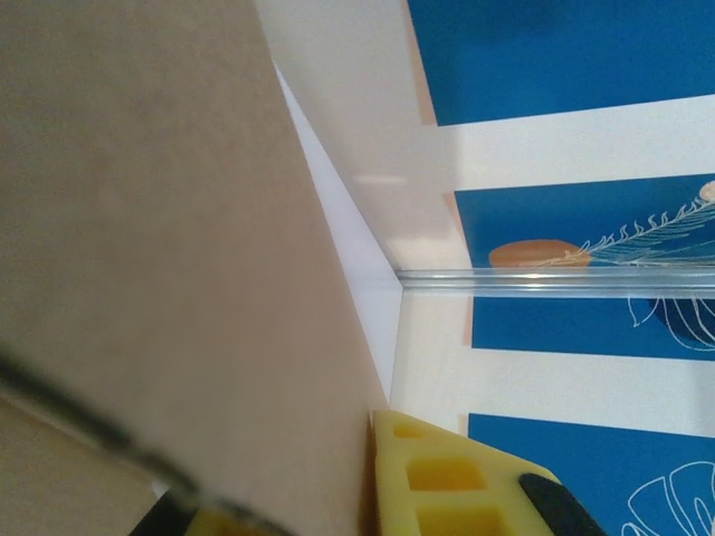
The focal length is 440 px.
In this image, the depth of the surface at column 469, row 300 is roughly 812 mm.
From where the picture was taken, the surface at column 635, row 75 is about 384 mm away.
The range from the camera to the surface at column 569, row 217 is 599 mm.
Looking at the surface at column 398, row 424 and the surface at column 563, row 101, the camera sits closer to the surface at column 398, row 424.
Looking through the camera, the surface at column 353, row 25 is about 374 mm away.
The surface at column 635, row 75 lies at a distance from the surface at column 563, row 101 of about 60 mm.
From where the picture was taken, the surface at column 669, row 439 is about 637 mm away.
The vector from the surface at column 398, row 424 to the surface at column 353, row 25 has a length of 376 mm.
